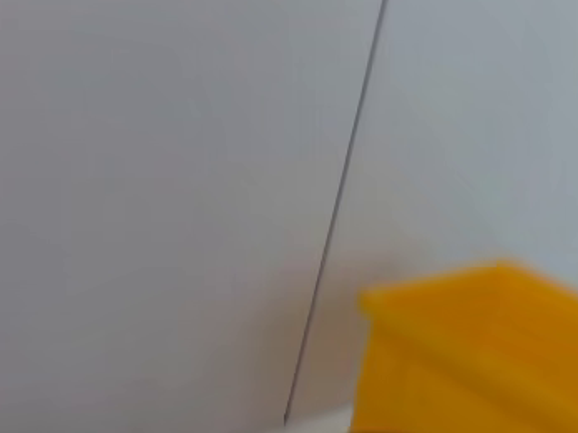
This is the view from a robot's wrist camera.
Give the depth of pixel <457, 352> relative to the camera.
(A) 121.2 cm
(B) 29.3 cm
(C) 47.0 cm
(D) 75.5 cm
(C) 47.0 cm
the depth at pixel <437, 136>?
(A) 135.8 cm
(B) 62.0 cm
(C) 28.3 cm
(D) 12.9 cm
(B) 62.0 cm
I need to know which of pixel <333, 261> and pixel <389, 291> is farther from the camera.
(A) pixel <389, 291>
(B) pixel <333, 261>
(B) pixel <333, 261>
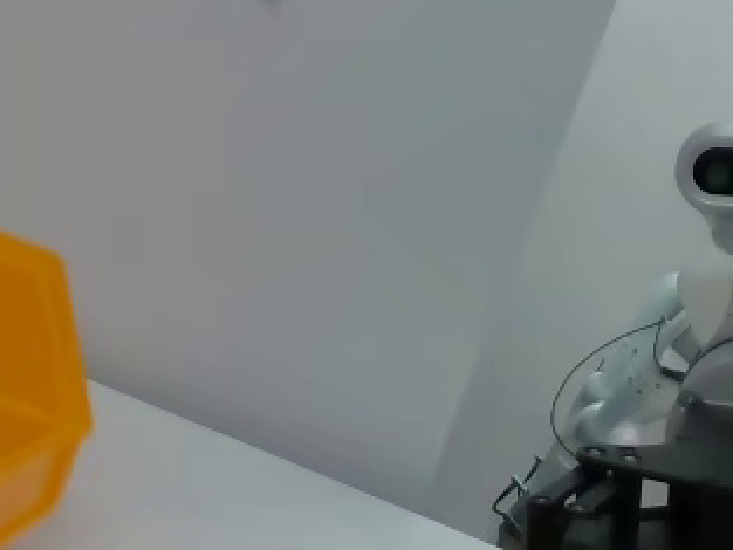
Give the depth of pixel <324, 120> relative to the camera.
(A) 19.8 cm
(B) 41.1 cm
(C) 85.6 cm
(C) 85.6 cm
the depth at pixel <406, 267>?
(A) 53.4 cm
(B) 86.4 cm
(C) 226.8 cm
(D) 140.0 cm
(B) 86.4 cm
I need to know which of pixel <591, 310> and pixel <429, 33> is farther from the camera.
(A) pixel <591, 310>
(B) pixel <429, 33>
(A) pixel <591, 310>
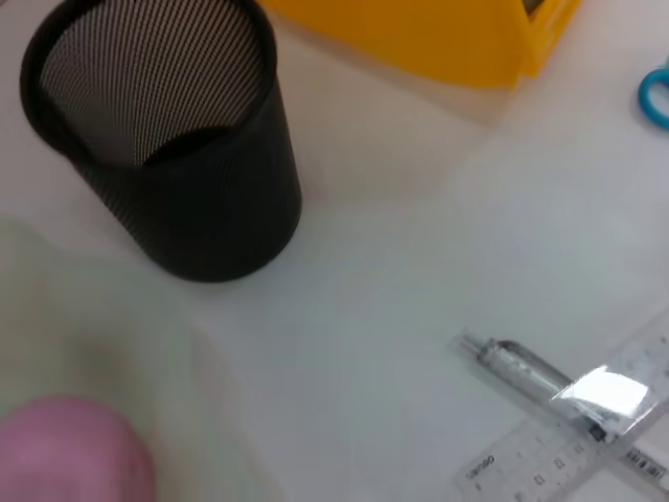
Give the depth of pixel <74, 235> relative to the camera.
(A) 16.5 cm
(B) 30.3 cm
(B) 30.3 cm
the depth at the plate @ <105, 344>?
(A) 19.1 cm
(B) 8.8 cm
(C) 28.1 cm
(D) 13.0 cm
(C) 28.1 cm
